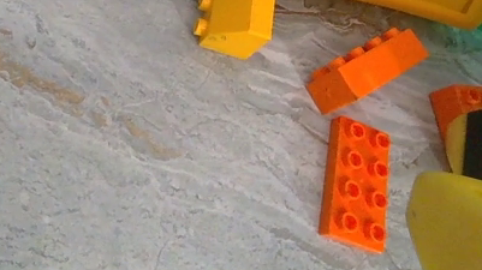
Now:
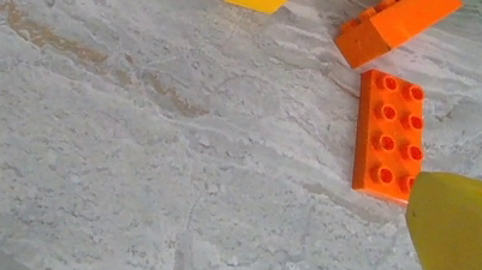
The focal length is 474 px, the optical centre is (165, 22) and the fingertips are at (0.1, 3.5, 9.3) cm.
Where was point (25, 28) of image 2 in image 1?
[6, 69]
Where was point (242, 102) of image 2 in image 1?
[213, 146]
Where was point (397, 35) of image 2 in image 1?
[364, 84]
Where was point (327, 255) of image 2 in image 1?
out of view
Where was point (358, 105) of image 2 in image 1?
[327, 150]
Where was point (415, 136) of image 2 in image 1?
[380, 183]
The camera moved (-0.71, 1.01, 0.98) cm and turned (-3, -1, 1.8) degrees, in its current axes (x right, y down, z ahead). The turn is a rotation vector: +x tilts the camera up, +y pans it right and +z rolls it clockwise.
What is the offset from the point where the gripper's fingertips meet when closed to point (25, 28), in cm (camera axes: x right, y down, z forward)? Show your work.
Same point in image 1: (6, 69)
Lens distortion: small
With the camera's turn undone = (6, 69) rotated by (3, 1, -1.8) degrees = (17, 49)
Parallax in y = 49 − 28 = 21 px
Pixels from centre = 49 − 22 = 27 px
Depth = (focal length × move down − pixels from centre × move ahead) ÷ parallax = (474 × 1.01 − 27 × 0.98) ÷ 21 = (478.74 − 26.46) ÷ 21 = 452.28 ÷ 21 = 21.5 cm
Right of the camera = (x − centre x) × depth ÷ focal length = (25 − 165) × 21.5 ÷ 474 = -6.4 cm
Down from the camera = (y − centre y) × depth ÷ focal length = (28 − 22) × 21.5 ÷ 474 = 0.3 cm
Offset = (right, down, depth) − fingertips = (-6.4, 0.3, 21.5) − (0.1, 3.5, 9.3) = (-6.5, -3.2, 12.2) cm
If I closed now, would that point be between the fingertips? no
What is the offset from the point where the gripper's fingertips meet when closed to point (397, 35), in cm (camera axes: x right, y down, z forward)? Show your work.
Same point in image 1: (364, 84)
Lens distortion: small
With the camera's turn undone = (364, 84) rotated by (3, 1, -1.8) degrees = (374, 53)
Parallax in x = 374 − 397 = -23 px
Pixels from centre = 374 − 165 = 209 px
Depth = (focal length × move right − pixels from centre × move ahead) ÷ parallax = (474 × (-0.71) − 209 × 0.98) ÷ (-23) = (-336.54 − 204.82) ÷ (-23) = -541.36 ÷ (-23) = 23.5 cm
Right of the camera = (x − centre x) × depth ÷ focal length = (397 − 165) × 23.5 ÷ 474 = 11.5 cm
Down from the camera = (y − centre y) × depth ÷ focal length = (35 − 22) × 23.5 ÷ 474 = 0.6 cm
Offset = (right, down, depth) − fingertips = (11.5, 0.6, 23.5) − (0.1, 3.5, 9.3) = (11.4, -2.9, 14.2) cm
If I closed now, would that point be between the fingertips? no
